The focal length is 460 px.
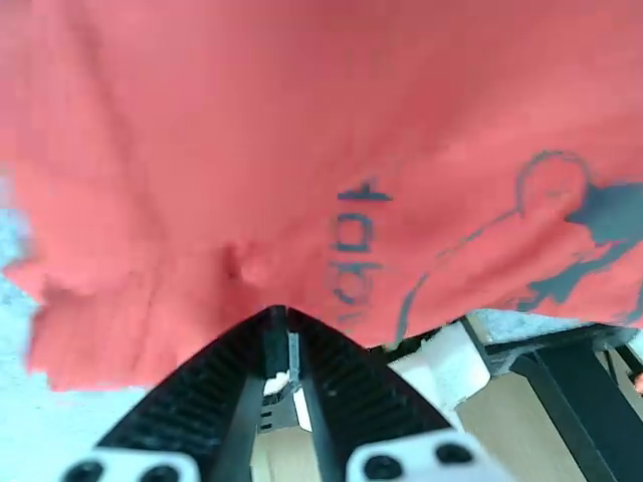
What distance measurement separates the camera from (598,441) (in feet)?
0.88

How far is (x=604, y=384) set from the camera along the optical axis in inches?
11.38

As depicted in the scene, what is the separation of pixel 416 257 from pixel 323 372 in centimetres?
8.3

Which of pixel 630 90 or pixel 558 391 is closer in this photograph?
pixel 630 90

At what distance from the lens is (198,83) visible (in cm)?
10.9

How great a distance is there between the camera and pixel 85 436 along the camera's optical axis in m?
0.24

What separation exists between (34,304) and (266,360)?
0.09 meters

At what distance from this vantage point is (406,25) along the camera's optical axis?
107mm

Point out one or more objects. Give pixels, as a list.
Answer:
- red cloth (301,151)

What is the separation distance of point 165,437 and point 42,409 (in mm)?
165

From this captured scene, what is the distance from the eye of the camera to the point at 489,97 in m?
0.13

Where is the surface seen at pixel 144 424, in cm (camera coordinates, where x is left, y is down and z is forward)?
(3.1, 3.5, 8.6)

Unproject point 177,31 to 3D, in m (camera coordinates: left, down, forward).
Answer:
(0.029, -0.045, 0.101)

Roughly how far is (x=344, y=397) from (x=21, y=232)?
0.339 feet

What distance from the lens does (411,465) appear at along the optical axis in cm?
7.4

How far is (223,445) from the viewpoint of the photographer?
3.23 inches

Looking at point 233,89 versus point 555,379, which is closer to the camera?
point 233,89

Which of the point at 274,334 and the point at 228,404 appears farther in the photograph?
the point at 274,334
